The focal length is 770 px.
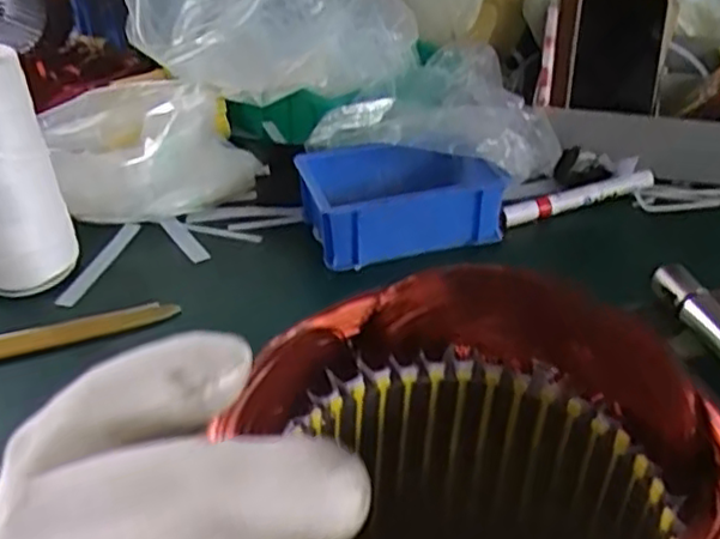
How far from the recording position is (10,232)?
1.753 feet

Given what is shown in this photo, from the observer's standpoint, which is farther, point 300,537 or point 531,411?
point 531,411

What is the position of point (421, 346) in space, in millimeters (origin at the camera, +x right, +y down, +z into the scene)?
(20, 25, 249)

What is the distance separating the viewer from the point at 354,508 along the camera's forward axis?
0.12 metres

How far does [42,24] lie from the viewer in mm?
1018

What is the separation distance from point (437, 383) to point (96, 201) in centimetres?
42.4

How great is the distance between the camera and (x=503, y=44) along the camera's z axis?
0.82 m

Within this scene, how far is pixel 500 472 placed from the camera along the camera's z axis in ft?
0.88

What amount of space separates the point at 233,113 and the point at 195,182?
0.12 metres

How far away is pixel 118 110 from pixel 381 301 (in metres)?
0.51

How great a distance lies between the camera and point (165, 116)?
2.048 ft

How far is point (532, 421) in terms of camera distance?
254 mm

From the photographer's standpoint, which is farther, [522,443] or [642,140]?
[642,140]

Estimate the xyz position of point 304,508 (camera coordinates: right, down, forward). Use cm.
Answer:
(-0.9, 3.7, 12.2)

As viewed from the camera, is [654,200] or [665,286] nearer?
[665,286]

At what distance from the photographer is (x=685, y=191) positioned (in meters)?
0.65

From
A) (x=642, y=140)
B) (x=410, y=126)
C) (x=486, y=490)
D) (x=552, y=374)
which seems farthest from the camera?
(x=642, y=140)

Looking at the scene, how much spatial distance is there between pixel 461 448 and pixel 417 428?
19 millimetres

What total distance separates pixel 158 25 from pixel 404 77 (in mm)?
221

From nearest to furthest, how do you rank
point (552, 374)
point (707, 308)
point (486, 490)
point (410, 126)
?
point (552, 374)
point (486, 490)
point (707, 308)
point (410, 126)

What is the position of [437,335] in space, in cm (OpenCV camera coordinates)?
(2.5, 2.1, 24.5)

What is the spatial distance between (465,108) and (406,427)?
15.99 inches

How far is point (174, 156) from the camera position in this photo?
0.61 meters
